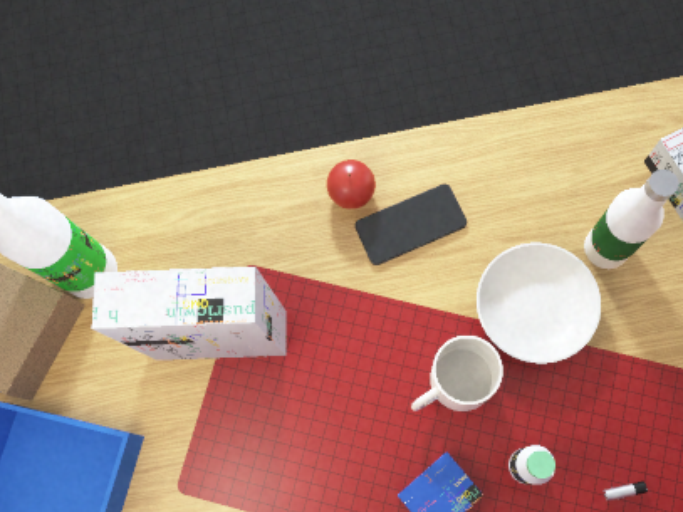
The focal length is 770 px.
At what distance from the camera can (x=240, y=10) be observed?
2.12 metres

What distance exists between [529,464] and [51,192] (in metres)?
1.56

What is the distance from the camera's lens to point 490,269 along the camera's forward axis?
3.226 ft

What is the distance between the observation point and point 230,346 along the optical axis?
926mm

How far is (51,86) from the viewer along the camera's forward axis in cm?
209.2

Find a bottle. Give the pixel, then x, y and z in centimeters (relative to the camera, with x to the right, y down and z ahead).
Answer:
[532, 465], at (21.2, 23.3, 83.5)

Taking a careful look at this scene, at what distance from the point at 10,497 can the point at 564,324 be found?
2.423ft

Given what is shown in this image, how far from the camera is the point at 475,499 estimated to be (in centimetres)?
90.4

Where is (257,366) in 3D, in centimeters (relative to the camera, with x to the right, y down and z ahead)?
(-10.9, 14.5, 100.0)

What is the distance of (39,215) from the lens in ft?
2.81

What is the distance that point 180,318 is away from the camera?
2.622 ft

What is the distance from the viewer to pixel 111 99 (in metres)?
2.07

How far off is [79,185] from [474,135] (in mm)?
1267

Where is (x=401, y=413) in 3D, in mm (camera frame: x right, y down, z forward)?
(77, 201, 968)
